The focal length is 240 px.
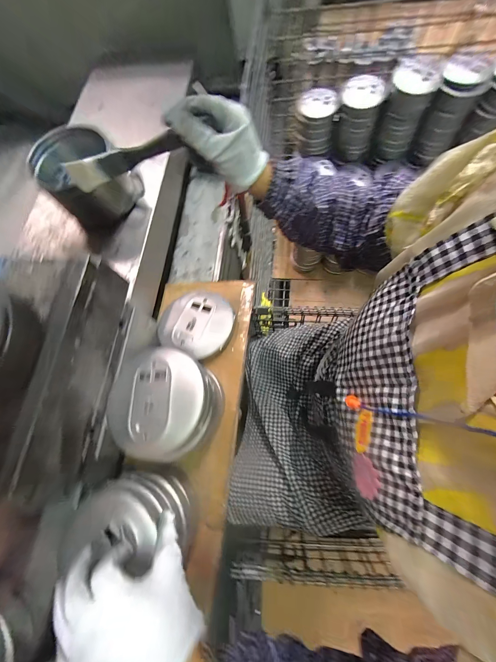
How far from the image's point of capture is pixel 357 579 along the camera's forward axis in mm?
528

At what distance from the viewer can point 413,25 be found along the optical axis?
1.093m

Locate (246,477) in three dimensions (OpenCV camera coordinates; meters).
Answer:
(-0.001, 0.338, 0.547)

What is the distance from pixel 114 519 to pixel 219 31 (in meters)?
1.259

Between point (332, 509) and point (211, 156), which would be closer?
point (211, 156)

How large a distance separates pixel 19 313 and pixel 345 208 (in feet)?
1.351

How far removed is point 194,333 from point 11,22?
1.059 meters

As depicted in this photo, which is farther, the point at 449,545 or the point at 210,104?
the point at 210,104

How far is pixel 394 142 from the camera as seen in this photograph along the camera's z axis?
862mm

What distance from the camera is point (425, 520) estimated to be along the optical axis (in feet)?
0.559

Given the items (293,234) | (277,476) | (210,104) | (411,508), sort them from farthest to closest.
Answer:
(277,476) > (293,234) > (210,104) > (411,508)

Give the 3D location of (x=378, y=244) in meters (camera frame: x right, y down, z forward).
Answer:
(0.173, -0.112, 0.318)

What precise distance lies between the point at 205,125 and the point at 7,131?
97.0 centimetres

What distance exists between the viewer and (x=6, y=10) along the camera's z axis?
73.0 cm

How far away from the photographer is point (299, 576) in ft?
1.771

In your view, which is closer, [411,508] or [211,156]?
[411,508]

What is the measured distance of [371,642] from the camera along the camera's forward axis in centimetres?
22.8

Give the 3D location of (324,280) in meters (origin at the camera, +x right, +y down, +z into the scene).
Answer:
(0.363, -0.232, 1.139)

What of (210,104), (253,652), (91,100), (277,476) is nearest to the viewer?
(253,652)

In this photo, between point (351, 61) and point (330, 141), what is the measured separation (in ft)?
2.721

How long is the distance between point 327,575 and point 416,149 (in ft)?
4.389

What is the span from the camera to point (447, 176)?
0.696 feet

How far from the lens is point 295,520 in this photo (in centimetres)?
48.2
